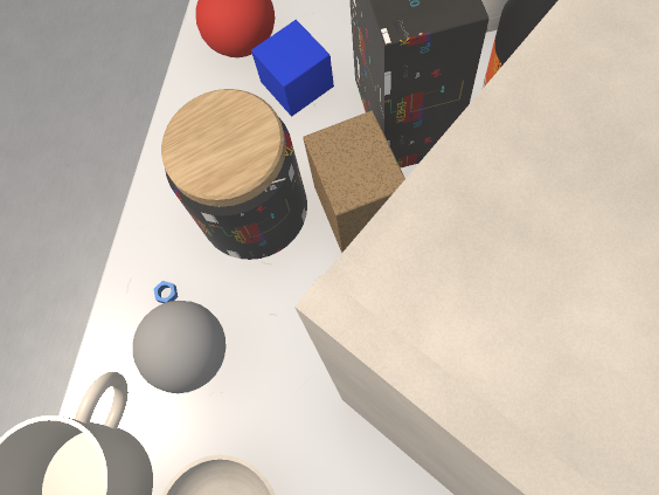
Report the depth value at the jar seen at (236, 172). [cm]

Approx. 41.5 cm

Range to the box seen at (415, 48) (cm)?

Approx. 38.9 cm

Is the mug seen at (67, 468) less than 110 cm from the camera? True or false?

True

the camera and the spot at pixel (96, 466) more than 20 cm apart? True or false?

True

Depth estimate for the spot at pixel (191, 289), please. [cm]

Approx. 51.6 cm

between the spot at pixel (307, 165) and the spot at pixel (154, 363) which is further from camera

The spot at pixel (307, 165)

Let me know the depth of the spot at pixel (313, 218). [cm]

Approx. 52.8 cm

